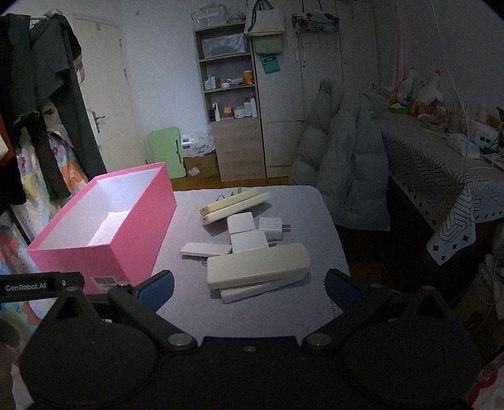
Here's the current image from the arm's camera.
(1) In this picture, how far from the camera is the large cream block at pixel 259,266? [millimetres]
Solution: 308 millimetres.
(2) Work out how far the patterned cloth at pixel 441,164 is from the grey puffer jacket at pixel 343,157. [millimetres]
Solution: 393 millimetres.
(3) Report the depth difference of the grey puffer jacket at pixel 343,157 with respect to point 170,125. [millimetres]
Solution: -1528 millimetres.
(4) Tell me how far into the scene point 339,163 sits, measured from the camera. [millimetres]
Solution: 829 millimetres.
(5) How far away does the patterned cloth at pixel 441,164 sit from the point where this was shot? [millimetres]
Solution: 477 millimetres.
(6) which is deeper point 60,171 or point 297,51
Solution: Point 297,51.
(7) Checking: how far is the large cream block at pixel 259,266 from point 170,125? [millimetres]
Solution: 2483 millimetres.
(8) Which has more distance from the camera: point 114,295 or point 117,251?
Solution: Point 117,251.
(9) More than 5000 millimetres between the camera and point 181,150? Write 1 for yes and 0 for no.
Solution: 0
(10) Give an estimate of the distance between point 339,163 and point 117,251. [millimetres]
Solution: 802 millimetres.
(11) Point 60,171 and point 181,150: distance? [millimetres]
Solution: 1640 millimetres.
